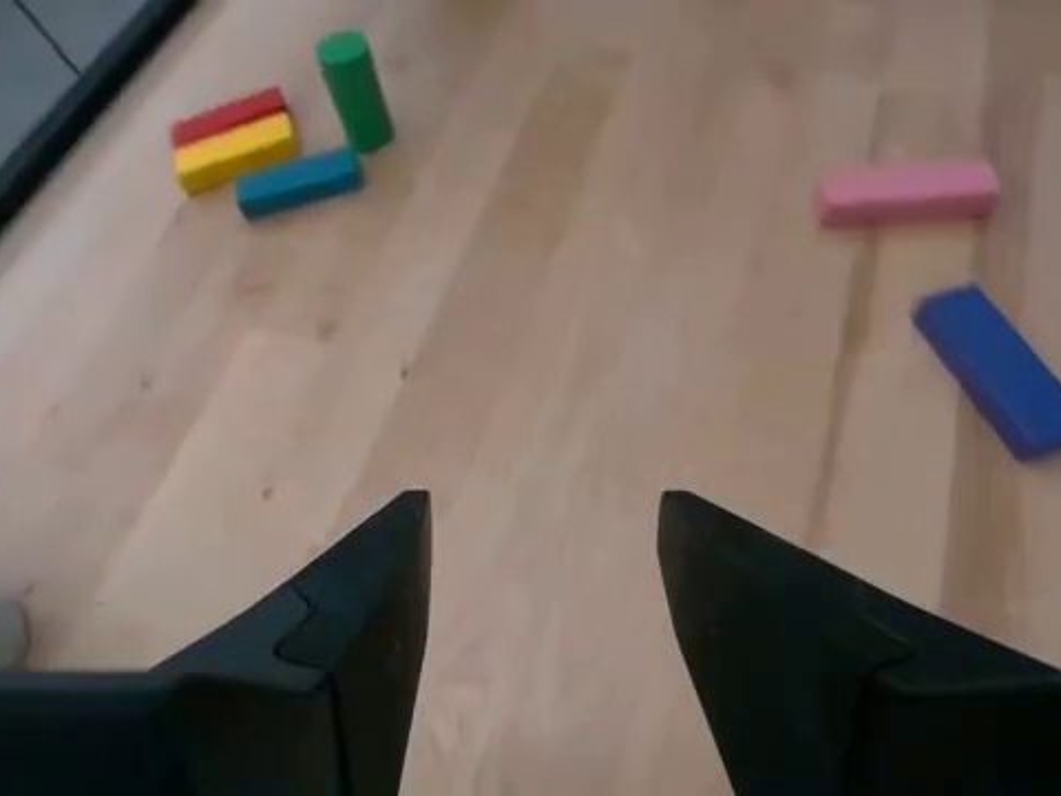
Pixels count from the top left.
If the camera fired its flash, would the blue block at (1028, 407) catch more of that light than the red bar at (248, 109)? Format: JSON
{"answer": "yes"}

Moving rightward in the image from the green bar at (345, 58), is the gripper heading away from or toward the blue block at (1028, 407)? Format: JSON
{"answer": "toward"}

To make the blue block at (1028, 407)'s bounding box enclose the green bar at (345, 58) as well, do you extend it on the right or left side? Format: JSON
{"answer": "left"}

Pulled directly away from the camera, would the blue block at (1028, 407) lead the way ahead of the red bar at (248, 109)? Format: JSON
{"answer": "no"}

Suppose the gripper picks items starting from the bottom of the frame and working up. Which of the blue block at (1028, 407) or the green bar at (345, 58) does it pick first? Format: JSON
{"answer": "the blue block"}

